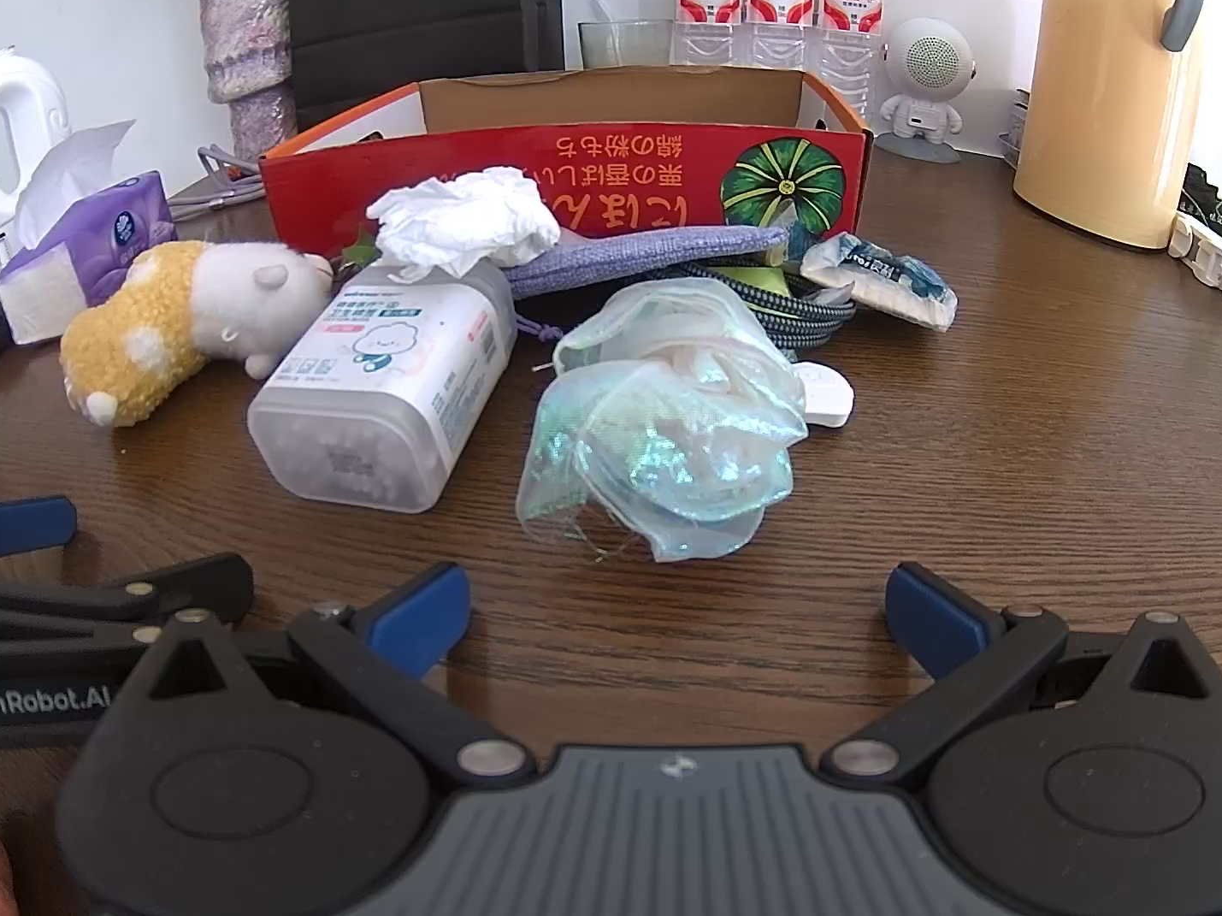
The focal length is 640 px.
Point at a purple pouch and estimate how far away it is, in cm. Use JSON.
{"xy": [645, 254], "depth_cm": 21.9}
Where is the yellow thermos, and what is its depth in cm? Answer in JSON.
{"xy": [1115, 53], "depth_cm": 30.5}
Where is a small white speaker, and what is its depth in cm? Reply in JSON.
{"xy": [927, 87], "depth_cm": 47.4}
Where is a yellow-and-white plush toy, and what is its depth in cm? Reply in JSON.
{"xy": [174, 327], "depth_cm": 20.7}
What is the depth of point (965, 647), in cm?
9.4
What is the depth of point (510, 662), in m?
0.140
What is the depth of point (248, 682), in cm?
6.0
